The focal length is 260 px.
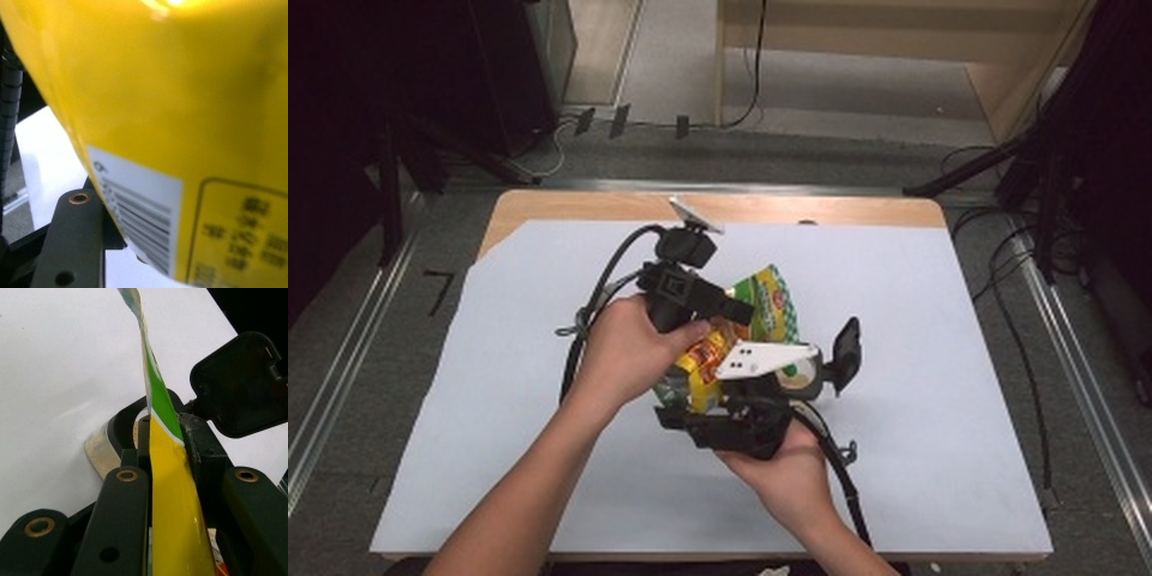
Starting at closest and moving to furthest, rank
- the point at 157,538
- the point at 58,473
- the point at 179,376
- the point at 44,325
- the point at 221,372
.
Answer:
the point at 157,538
the point at 221,372
the point at 58,473
the point at 44,325
the point at 179,376

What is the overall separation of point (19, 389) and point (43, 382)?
24 mm

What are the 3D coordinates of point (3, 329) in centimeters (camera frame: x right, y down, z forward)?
(-13.7, -9.9, 25.0)

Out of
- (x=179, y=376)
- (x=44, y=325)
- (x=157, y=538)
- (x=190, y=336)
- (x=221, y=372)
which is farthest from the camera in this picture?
(x=190, y=336)

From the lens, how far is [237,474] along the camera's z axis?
0.077m

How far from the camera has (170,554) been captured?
0.065 m

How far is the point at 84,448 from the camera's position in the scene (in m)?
0.263

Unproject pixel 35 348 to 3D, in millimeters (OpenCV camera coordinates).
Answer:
(-110, -84, 262)

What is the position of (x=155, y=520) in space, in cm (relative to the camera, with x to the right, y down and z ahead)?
(0.3, 2.4, 7.1)

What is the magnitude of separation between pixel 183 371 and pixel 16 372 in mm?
205

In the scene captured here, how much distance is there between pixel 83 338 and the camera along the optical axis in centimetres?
29.1

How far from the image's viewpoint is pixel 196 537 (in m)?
0.069

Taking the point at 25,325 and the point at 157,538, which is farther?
the point at 25,325

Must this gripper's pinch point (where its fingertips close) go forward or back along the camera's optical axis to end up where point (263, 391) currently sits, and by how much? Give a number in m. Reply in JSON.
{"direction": "forward", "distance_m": 0.081}

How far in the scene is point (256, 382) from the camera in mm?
194

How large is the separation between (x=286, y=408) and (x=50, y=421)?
20.5 centimetres

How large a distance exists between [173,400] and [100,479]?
109mm

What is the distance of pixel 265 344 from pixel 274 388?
3.1 centimetres

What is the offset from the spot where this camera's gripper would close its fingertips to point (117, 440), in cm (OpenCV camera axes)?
(-3.0, 0.5, 8.4)

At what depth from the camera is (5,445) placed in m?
0.229

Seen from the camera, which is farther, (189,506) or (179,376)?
(179,376)

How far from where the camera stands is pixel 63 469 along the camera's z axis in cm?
24.8

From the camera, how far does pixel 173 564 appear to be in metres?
0.064

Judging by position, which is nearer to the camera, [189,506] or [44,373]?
[189,506]

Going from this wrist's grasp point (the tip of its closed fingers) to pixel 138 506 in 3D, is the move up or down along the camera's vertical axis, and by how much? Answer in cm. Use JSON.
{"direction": "down", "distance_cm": 1.7}

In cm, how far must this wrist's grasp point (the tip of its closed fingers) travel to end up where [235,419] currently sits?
12.4

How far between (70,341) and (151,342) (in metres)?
0.107
